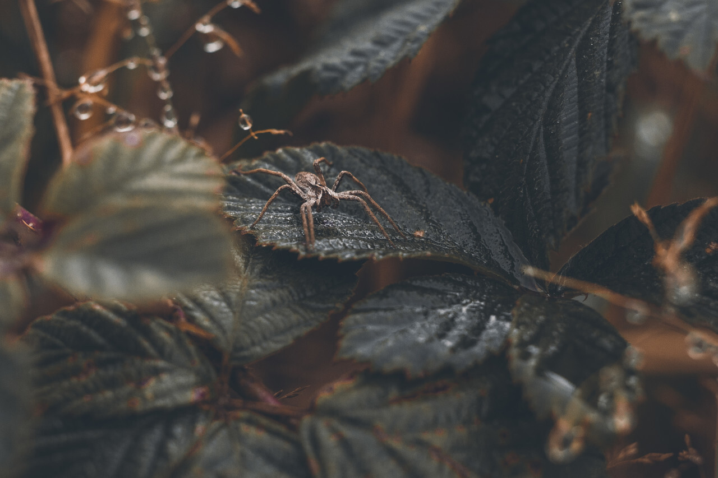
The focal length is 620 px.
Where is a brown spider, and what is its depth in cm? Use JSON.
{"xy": [321, 196], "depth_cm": 12.0}
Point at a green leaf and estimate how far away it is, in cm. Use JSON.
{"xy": [358, 233], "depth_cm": 11.3}
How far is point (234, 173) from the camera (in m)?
0.12
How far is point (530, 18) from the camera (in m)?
0.13
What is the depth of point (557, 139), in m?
0.12
